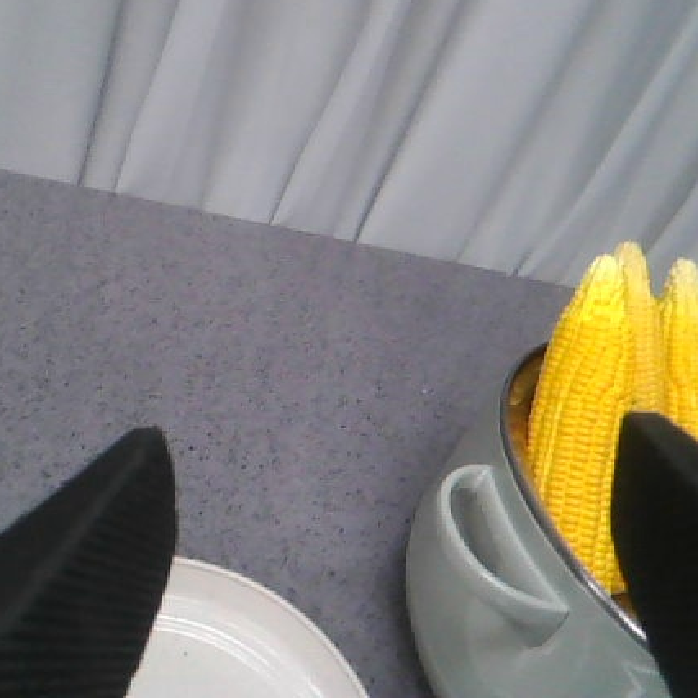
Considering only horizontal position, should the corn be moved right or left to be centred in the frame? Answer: Left.
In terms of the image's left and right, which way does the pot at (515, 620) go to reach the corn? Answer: Right.
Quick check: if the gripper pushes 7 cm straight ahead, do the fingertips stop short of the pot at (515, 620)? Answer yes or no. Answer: Yes.
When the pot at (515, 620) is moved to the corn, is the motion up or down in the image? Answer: Up.
